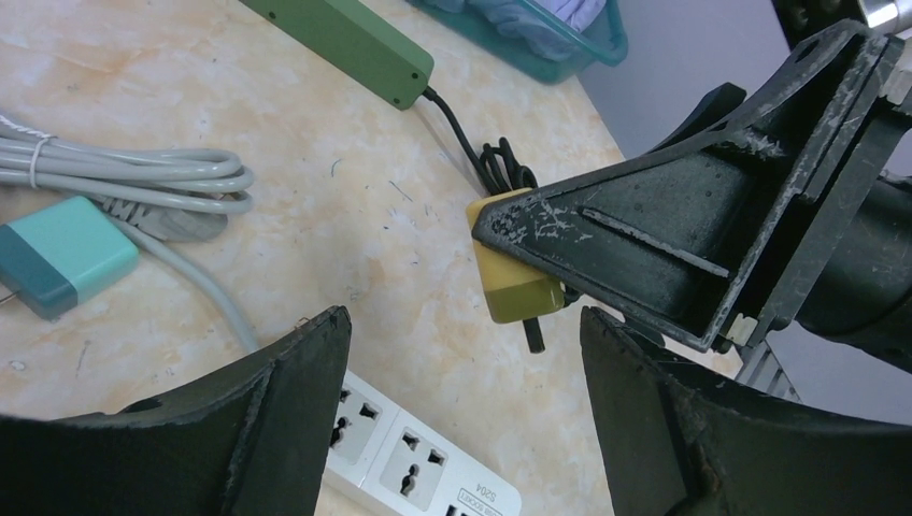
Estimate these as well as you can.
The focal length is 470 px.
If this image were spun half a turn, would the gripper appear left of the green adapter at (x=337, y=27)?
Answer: yes
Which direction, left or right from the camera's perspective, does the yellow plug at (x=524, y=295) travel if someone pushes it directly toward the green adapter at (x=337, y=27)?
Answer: left
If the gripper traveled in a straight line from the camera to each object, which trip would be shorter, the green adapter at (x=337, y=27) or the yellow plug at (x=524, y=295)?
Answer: the yellow plug
